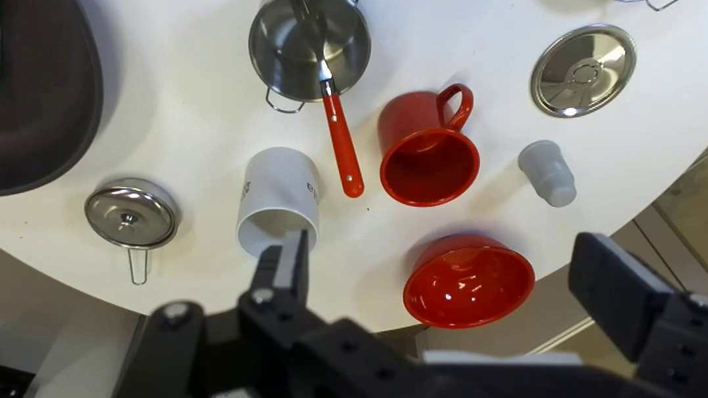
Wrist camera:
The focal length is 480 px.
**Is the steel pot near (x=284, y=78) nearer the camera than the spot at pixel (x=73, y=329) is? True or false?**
True

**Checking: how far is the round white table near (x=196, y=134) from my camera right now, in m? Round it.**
Around 0.49 metres

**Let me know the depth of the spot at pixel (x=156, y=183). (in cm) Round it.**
Around 53 centimetres

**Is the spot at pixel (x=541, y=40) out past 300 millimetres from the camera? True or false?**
True

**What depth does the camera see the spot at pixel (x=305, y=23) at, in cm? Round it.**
Around 36 centimetres

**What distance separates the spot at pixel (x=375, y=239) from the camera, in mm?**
Around 610 millimetres

